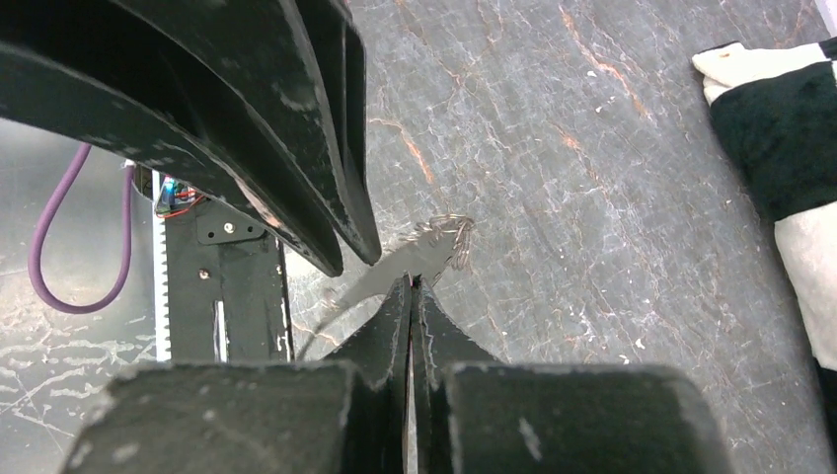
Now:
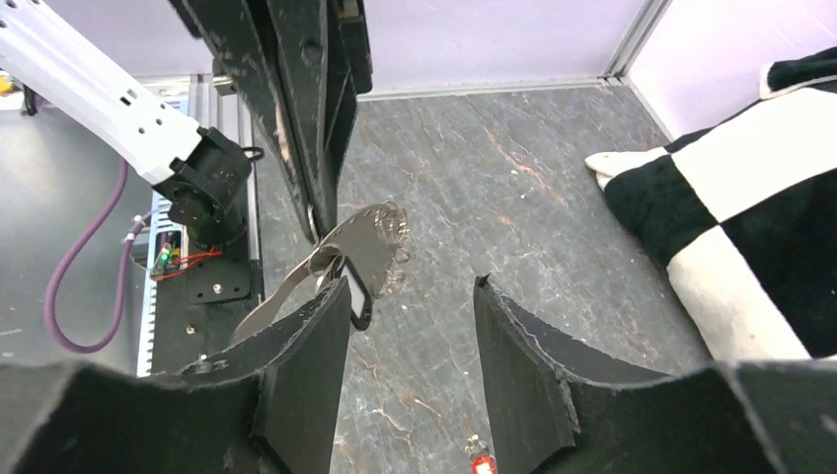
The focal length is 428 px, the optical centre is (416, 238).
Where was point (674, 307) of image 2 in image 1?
[770, 265]
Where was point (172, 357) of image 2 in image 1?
[188, 304]
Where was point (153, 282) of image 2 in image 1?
[160, 219]
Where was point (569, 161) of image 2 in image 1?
[668, 56]
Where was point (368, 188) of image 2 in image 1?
[403, 96]
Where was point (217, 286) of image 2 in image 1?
[229, 226]
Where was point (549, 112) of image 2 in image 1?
out of view
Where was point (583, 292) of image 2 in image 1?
[657, 242]
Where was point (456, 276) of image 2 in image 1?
[503, 217]
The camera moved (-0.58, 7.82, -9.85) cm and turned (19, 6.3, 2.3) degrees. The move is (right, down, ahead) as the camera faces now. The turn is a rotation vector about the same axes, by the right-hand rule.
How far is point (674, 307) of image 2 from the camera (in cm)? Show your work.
Match in image 1: (770, 265)
Lens distortion: small
With the camera's turn undone = (770, 265) rotated by (-19, -6.3, -2.3) degrees = (722, 394)
Disparity in y = 394 - 307 = 87 px
Pixels from centre = 394 - 238 = 156 px
Depth = (focal length × move down - pixels from centre × move ahead) / disparity = (428 × 7.82 - 156 × (-9.85)) / 87 = (3346.96 - (-1536.6)) / 87 = 4883.56 / 87 = 56.1 cm
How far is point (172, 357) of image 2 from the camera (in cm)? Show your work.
Match in image 1: (188, 304)
Lens distortion: small
With the camera's turn undone = (188, 304) rotated by (-19, -6.3, -2.3) degrees = (95, 488)
Disparity in y = 488 - 357 = 131 px
Pixels from centre = 488 - 238 = 250 px
Depth = (focal length × move down - pixels from centre × move ahead) / disparity = (428 × 7.82 - 250 × (-9.85)) / 131 = (3346.96 - (-2462.5)) / 131 = 5809.46 / 131 = 44.3 cm
